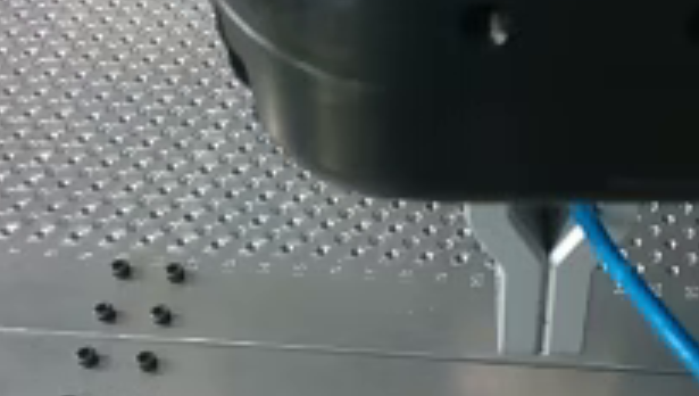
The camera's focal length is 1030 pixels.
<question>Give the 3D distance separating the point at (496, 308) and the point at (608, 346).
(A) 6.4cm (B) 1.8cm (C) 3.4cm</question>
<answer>(A)</answer>
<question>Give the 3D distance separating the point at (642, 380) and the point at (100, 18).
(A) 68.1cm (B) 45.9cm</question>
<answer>(B)</answer>
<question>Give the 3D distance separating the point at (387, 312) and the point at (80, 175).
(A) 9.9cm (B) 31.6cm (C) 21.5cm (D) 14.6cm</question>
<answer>(C)</answer>
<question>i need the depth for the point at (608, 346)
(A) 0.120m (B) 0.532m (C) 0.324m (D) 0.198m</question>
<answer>(B)</answer>
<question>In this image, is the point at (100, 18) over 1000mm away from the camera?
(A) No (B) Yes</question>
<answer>(A)</answer>
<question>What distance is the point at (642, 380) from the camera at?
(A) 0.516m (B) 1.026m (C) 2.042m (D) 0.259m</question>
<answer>(A)</answer>
